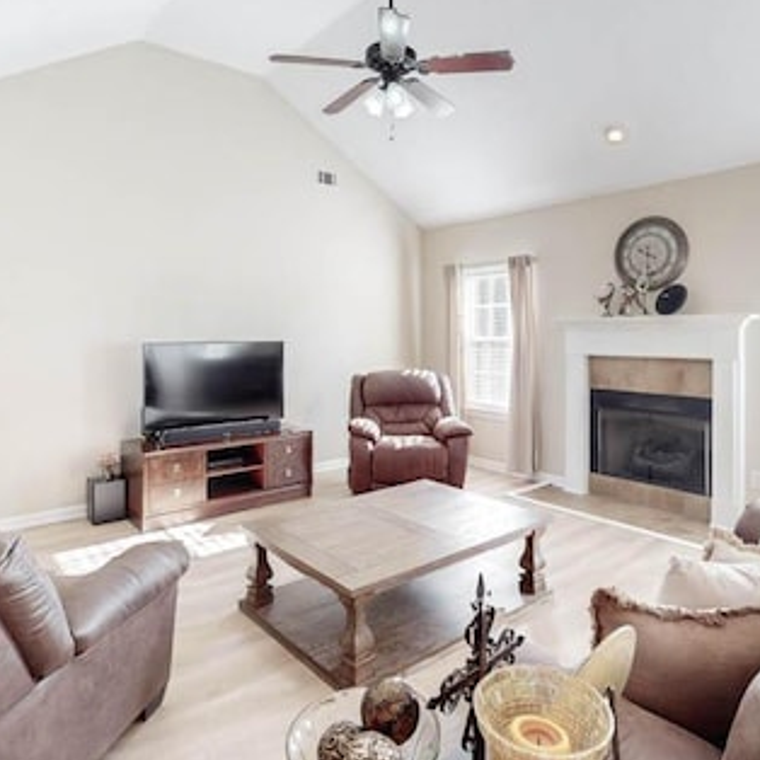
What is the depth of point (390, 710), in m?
0.973
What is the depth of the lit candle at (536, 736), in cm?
80.0
